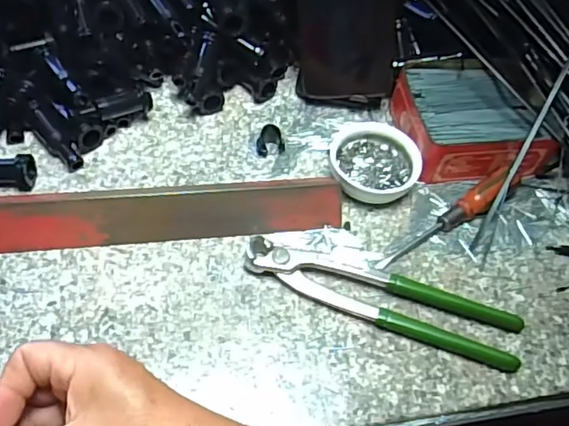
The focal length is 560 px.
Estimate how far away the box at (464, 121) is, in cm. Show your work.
Opposite edges: (400, 70), (554, 156)
Actual size ≈ 15.1 cm
Apparent size = √((554 - 400)² + (156 - 70)²) = 176 px
Depth = focal length × actual size / apparent size = 560 × 15.1 / 176 = 48.0 cm
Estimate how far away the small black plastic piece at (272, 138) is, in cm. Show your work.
Opposite edges: (265, 124), (265, 157)
Actual size ≈ 2.7 cm
Apparent size = 157 - 124 = 33 px
Depth = focal length × actual size / apparent size = 560 × 2.7 / 33 = 45.8 cm
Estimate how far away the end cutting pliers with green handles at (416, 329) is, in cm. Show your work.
Opposite edges: (243, 264), (518, 360)
Actual size ≈ 20.5 cm
Apparent size = √((518 - 243)² + (360 - 264)²) = 291 px
Depth = focal length × actual size / apparent size = 560 × 20.5 / 291 = 39.5 cm
